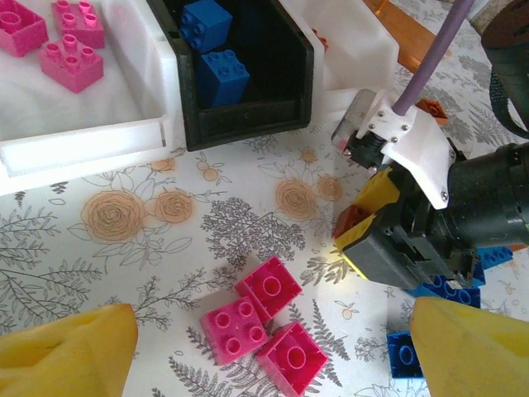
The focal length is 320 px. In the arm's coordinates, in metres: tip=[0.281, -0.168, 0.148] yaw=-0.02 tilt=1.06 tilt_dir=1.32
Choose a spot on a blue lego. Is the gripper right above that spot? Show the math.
Blue lego: at (221, 78)
Going straight down, the gripper lands at: (192, 362)
Error right in the image ≈ -0.011 m (as if seen from straight overhead; perspective puts the point's pixel right of the landing spot)
Error up in the image ≈ 0.203 m
Image right, in the arm's axes = (cos(yaw), sin(yaw)) = (cos(-0.02), sin(-0.02)) = (1.000, -0.020)
Image up, in the arm's axes = (-sin(yaw), cos(yaw)) = (0.020, 1.000)
Move = error right × image right + error up × image up = -0.011 × (1.000, -0.020) + 0.203 × (0.020, 1.000) = (-0.007, 0.203) m
Target = tip + move = (0.281, -0.168) + (-0.007, 0.203) = (0.274, 0.035) m
Length of the move = √((-0.007)² + 0.203²) = 0.203 m
Lined up (within 0.02 m)? 0.203 ≥ 0.02, so no
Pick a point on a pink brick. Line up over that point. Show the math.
Pink brick: at (234, 330)
Going straight down, the gripper lands at: (192, 362)
Error right in the image ≈ 0.020 m
Error up in the image ≈ 0.016 m
Image right, in the arm's axes = (cos(yaw), sin(yaw)) = (cos(-0.02), sin(-0.02)) = (1.000, -0.020)
Image up, in the arm's axes = (-sin(yaw), cos(yaw)) = (0.020, 1.000)
Move = error right × image right + error up × image up = 0.020 × (1.000, -0.020) + 0.016 × (0.020, 1.000) = (0.020, 0.016) m
Target = tip + move = (0.281, -0.168) + (0.020, 0.016) = (0.301, -0.152) m
Length of the move = √(0.020² + 0.016²) = 0.026 m
Lined up already (within 0.02 m)? 0.026 ≥ 0.02, so no
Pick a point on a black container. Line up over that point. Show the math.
Black container: at (267, 40)
Going straight down, the gripper lands at: (192, 362)
Error right in the image ≈ 0.026 m
Error up in the image ≈ 0.263 m
Image right, in the arm's axes = (cos(yaw), sin(yaw)) = (cos(-0.02), sin(-0.02)) = (1.000, -0.020)
Image up, in the arm's axes = (-sin(yaw), cos(yaw)) = (0.020, 1.000)
Move = error right × image right + error up × image up = 0.026 × (1.000, -0.020) + 0.263 × (0.020, 1.000) = (0.031, 0.262) m
Target = tip + move = (0.281, -0.168) + (0.031, 0.262) = (0.312, 0.094) m
Length of the move = √(0.031² + 0.262²) = 0.264 m
Lined up already (within 0.02 m)? 0.264 ≥ 0.02, so no
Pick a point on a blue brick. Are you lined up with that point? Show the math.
Blue brick: at (204, 28)
Going straight down, the gripper lands at: (192, 362)
Error right in the image ≈ -0.031 m (as if seen from straight overhead; perspective puts the point's pixel right of the landing spot)
Error up in the image ≈ 0.278 m
Image right, in the arm's axes = (cos(yaw), sin(yaw)) = (cos(-0.02), sin(-0.02)) = (1.000, -0.020)
Image up, in the arm's axes = (-sin(yaw), cos(yaw)) = (0.020, 1.000)
Move = error right × image right + error up × image up = -0.031 × (1.000, -0.020) + 0.278 × (0.020, 1.000) = (-0.025, 0.279) m
Target = tip + move = (0.281, -0.168) + (-0.025, 0.279) = (0.256, 0.111) m
Length of the move = √((-0.025)² + 0.279²) = 0.280 m
Lined up (within 0.02 m)? 0.280 ≥ 0.02, so no
